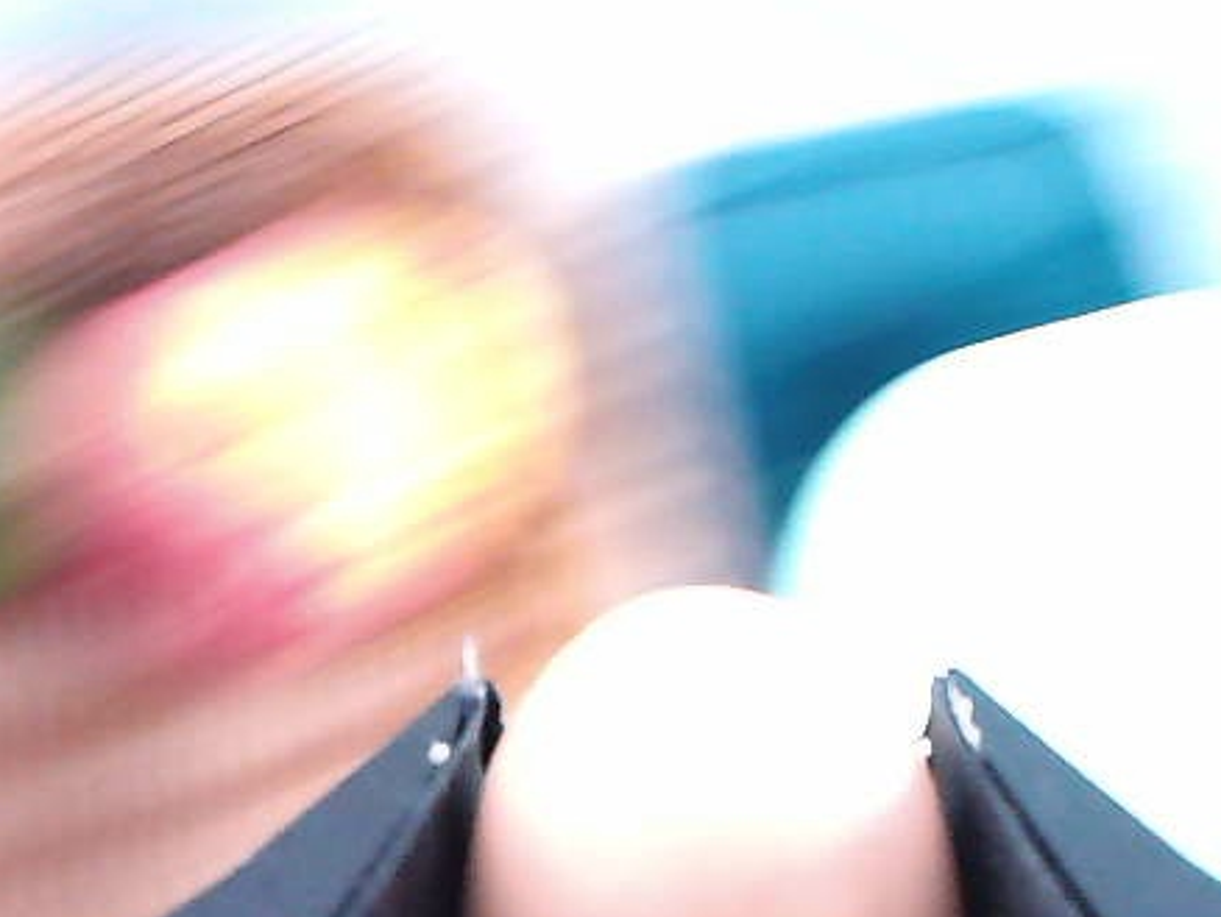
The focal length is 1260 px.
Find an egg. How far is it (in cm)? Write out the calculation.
Location: (715, 845)
Endpoints: (478, 834), (946, 834)
Size in the image = 946 − 478 = 468 px
Real size ≈ 3.9 cm
Distance from the camera = focal length × real size / size in the image = 1260 × 3.9 / 468 = 10.5 cm
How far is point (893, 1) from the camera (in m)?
0.363
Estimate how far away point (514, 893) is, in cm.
10.0
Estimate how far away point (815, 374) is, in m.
0.320
